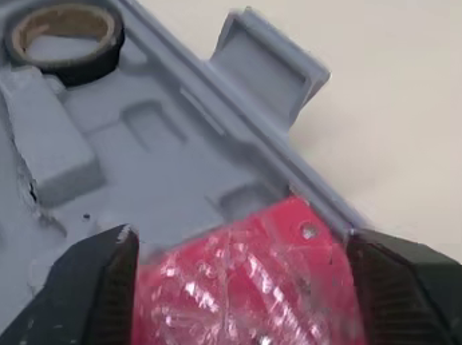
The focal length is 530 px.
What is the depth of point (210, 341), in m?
0.105
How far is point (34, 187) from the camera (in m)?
0.142
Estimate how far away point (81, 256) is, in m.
0.097
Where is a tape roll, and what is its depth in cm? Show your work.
Position in the image: (64, 19)
Edge pixels: (6, 44), (122, 44)
Size in the image = 122 - 6 = 116 px
Actual size ≈ 4.1 cm
Depth = focal length * actual size / size in the image = 530 * 4.1 / 116 = 18.7 cm
